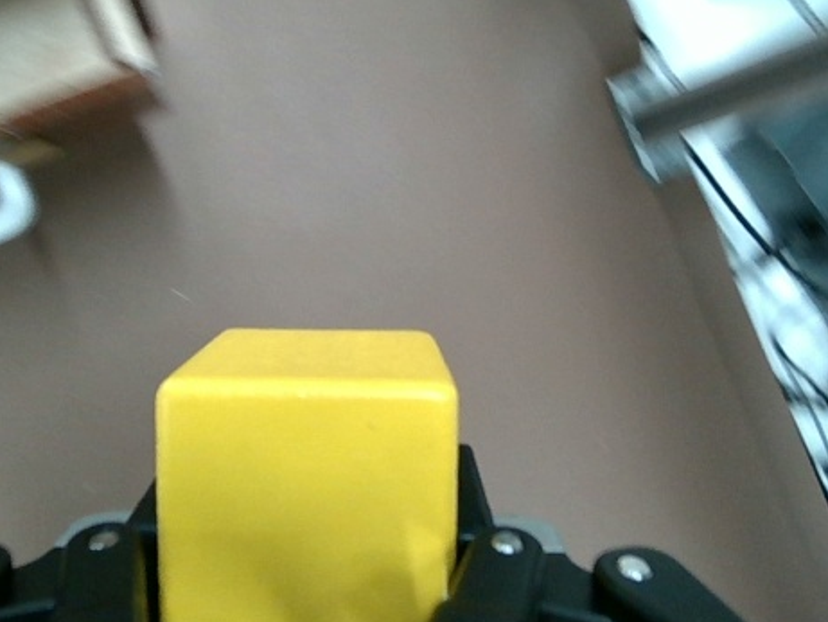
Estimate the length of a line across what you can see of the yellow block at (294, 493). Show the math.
Actual size: about 5.1 cm
Edge pixels: (158, 493), (455, 493)
Size in the image = 455 - 158 = 297 px
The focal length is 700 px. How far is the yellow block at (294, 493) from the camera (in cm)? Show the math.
Distance = focal length * actual size / size in the image = 700 * 5.1 / 297 = 12.0 cm
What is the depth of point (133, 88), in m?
0.329
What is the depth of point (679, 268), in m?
0.564
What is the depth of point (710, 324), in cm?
56.5
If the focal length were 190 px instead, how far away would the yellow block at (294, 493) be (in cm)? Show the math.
Distance = focal length * actual size / size in the image = 190 * 5.1 / 297 = 3.3 cm
